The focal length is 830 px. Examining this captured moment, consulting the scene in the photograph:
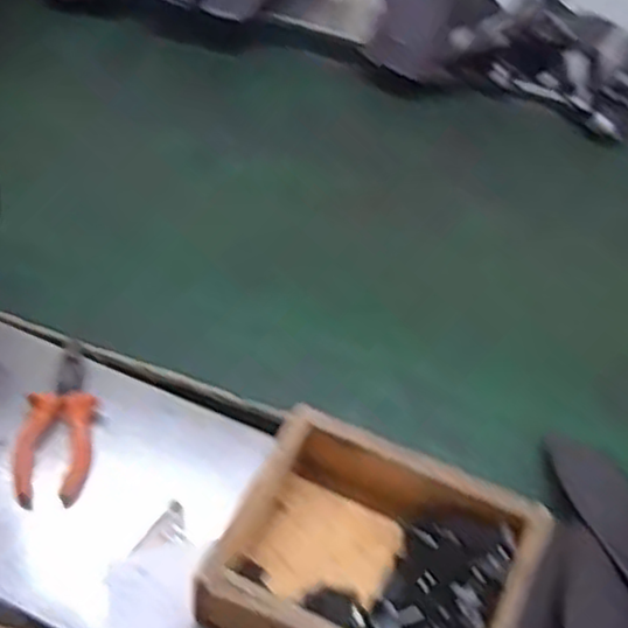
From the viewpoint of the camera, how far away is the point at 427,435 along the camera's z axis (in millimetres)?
747

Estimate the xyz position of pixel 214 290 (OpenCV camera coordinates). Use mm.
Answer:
(-88, -21, 725)

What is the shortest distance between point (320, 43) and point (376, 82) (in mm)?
90

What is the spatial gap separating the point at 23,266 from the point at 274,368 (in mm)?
335

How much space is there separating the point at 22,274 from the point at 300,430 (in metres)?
0.468

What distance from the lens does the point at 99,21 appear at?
41.59 inches

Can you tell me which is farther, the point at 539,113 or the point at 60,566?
the point at 539,113

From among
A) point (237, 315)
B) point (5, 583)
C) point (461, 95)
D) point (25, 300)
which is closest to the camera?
point (5, 583)

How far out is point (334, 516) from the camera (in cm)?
57.3

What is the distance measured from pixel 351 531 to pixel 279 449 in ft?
0.251

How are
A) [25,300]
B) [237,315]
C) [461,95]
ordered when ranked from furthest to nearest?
[461,95], [25,300], [237,315]

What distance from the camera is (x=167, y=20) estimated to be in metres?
1.025

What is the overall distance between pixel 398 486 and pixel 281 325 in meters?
0.230

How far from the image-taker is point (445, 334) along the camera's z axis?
0.777m

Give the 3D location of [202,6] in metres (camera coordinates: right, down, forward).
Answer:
(-0.138, -0.378, 1.024)

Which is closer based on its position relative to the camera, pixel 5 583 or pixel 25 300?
pixel 5 583

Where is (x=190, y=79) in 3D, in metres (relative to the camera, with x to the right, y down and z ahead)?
(-0.151, -0.284, 1.010)

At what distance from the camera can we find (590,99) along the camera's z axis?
986 mm

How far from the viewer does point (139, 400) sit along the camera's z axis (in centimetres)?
64.1

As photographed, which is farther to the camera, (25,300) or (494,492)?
(25,300)

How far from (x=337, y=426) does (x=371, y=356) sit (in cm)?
20.4

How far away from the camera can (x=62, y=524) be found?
561 mm

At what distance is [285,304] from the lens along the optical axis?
0.748 metres
